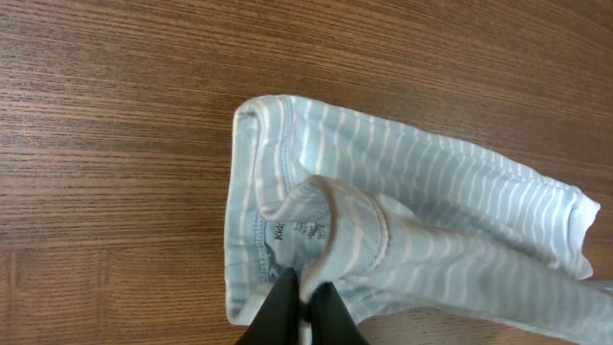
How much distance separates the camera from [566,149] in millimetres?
246

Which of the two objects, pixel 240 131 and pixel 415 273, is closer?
pixel 240 131

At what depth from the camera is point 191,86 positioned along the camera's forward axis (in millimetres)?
156

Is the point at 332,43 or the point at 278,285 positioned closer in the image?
the point at 278,285

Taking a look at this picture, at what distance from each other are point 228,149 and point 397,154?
0.330 ft

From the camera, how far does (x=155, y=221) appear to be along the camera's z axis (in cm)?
15.8

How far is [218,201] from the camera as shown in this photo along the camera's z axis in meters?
0.167

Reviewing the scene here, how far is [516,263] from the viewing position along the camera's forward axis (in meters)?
0.221

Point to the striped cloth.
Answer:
(402,220)

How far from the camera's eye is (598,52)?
0.798ft

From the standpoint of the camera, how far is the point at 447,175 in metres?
0.204

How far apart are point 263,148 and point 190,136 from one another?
38 mm

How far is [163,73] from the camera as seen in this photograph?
0.496ft

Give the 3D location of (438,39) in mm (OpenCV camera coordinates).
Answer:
(83, -85, 197)

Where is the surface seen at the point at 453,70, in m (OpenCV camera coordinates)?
(0.096, -0.068, 0.203)

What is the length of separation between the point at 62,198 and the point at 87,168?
18 millimetres

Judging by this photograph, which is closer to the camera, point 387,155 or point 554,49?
point 387,155

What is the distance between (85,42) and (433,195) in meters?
0.206
